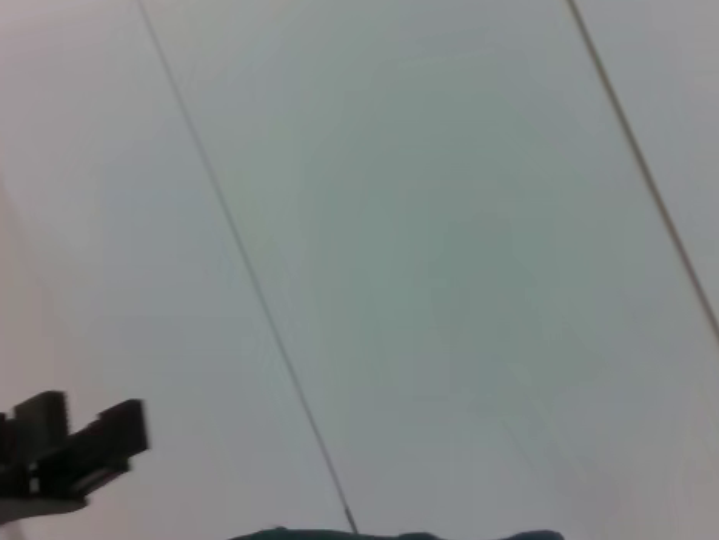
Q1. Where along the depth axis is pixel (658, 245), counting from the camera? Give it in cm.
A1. 50.6 cm

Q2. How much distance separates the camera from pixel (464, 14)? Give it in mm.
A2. 555 mm

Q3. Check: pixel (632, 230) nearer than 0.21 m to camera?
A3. nope

